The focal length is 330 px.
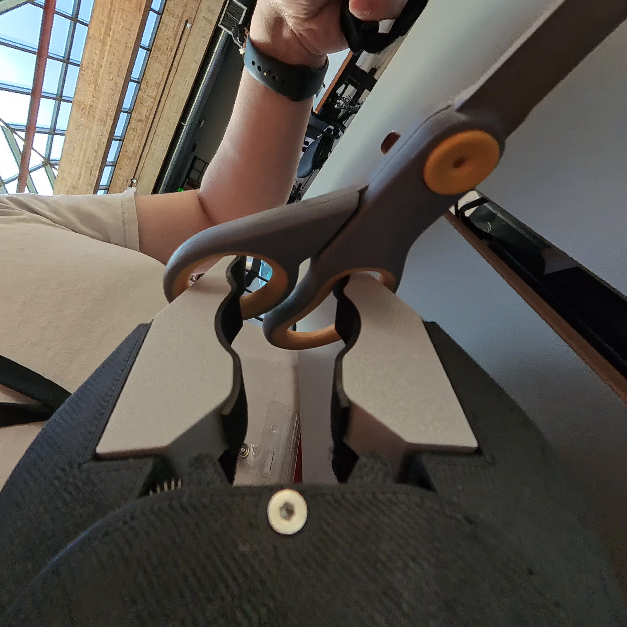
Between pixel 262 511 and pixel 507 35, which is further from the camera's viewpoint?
pixel 507 35

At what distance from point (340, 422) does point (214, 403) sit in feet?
0.10

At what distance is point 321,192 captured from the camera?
0.43m

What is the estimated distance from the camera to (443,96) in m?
0.25

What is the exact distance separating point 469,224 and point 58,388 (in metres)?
0.27

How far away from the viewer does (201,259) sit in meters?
0.10

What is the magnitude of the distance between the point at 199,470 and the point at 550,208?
15.7 cm

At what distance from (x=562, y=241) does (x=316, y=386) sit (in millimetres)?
166

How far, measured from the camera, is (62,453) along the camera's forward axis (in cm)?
6.2

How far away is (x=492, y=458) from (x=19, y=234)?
1.236 ft

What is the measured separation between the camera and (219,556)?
0.160 ft

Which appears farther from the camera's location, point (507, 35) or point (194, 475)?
point (507, 35)

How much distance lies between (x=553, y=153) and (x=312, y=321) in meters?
0.20

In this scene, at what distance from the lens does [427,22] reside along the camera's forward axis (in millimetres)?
337

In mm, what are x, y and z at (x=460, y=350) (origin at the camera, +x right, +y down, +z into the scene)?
(36, 8, 88)

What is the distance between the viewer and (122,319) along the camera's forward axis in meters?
0.26

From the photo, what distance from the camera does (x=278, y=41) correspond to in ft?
0.73

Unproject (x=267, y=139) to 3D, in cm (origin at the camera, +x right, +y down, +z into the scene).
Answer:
(-4.3, -16.1, 28.7)

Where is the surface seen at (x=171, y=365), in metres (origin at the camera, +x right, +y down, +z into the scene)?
(-0.035, 0.012, 0.080)

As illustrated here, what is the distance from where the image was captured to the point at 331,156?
454mm

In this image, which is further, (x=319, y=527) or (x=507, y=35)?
(x=507, y=35)
